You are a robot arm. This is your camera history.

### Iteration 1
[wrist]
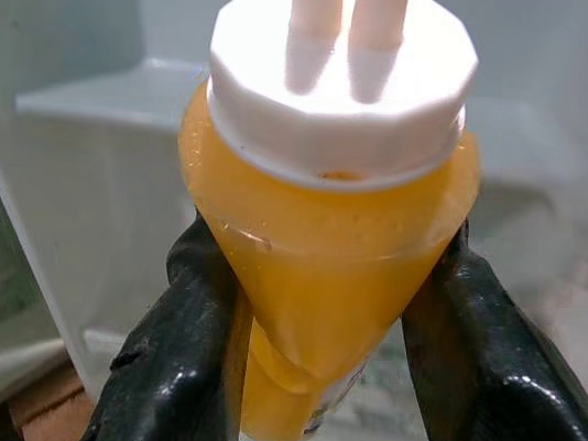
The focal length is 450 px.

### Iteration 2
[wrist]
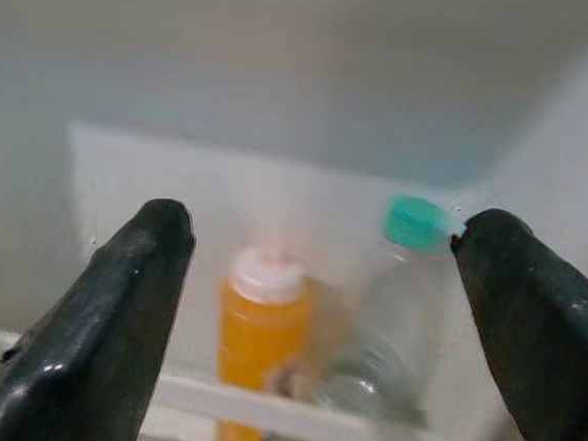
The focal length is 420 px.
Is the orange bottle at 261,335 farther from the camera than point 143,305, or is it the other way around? the orange bottle at 261,335
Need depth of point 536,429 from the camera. roughly 2.8 inches
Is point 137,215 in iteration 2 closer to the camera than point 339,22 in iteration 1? nope
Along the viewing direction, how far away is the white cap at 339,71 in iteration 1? roughly 2.3 inches
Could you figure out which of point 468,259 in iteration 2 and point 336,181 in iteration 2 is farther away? point 336,181 in iteration 2
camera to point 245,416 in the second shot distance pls roughly 9.0 inches
